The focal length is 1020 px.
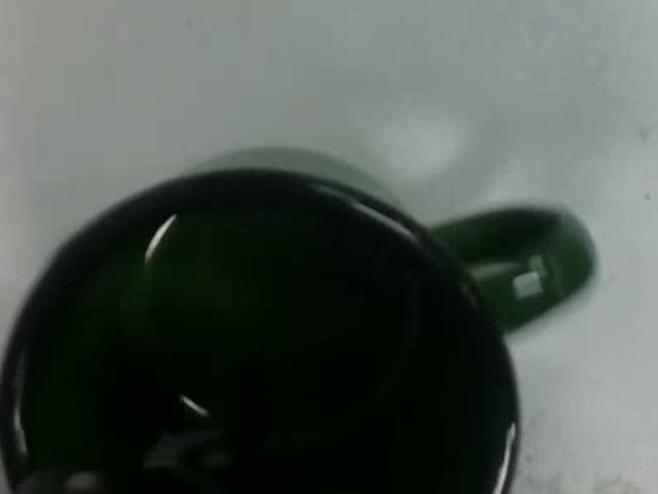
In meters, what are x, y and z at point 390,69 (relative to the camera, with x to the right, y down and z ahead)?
(0.014, -0.042, 0.237)

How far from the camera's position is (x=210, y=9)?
23.5 cm

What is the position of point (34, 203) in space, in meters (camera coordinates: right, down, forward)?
(-0.071, -0.011, 0.248)

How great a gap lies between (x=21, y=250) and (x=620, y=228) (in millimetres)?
145

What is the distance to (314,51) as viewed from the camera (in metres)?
0.237

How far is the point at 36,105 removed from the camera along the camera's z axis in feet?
0.792

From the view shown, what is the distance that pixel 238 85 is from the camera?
23.9 cm

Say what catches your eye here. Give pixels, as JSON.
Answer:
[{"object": "mug", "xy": [260, 353]}]

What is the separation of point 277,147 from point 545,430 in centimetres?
9.8

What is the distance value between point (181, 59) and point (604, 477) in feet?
0.484

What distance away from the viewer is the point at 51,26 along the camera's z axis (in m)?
0.236

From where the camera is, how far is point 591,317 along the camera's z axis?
252mm

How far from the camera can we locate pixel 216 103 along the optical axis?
241mm

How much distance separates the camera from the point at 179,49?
0.237 meters
